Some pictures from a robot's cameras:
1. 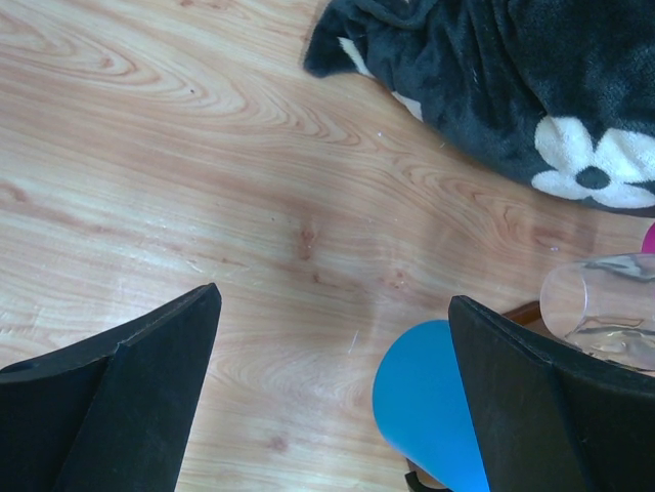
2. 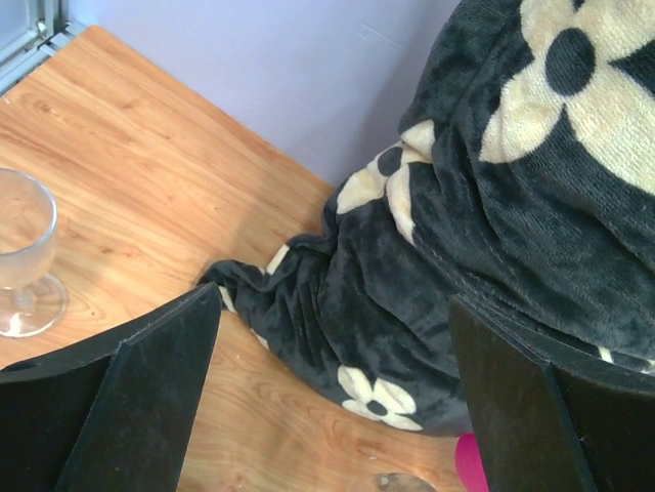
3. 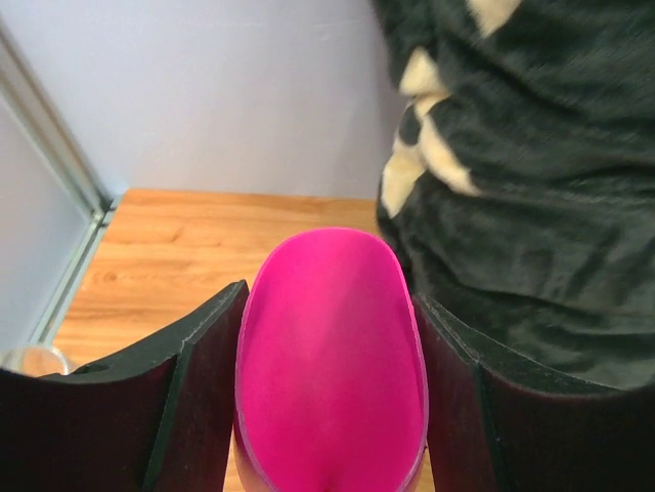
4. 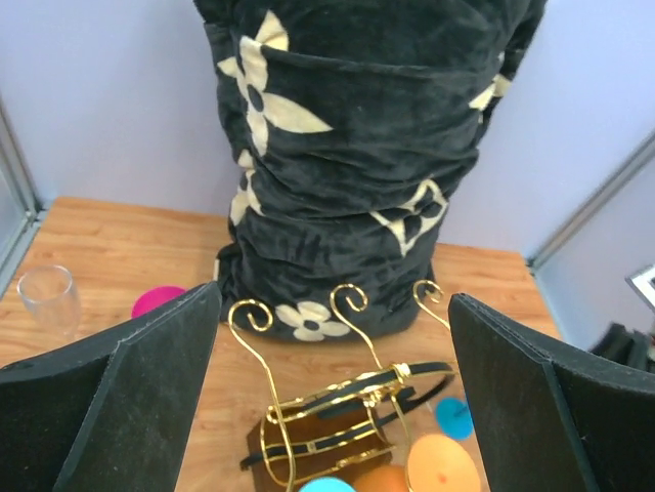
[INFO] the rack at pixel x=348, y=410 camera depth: 0.48 m
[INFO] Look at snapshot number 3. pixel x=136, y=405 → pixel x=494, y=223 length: 0.22 m
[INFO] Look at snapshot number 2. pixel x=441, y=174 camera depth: 0.32 m
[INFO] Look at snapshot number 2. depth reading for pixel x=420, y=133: 0.35 m
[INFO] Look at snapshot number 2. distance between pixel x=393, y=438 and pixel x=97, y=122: 0.55 m
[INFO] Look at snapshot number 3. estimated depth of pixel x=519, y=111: 0.20 m
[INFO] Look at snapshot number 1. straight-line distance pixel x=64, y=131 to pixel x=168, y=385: 0.26 m
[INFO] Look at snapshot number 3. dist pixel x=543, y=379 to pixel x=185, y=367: 0.07 m
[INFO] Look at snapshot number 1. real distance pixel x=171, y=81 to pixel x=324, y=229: 0.17 m
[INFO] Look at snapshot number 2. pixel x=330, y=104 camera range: 0.53 m
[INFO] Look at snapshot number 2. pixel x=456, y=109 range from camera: 0.31 m
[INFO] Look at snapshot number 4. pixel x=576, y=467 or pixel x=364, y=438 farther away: Pixel x=364, y=438
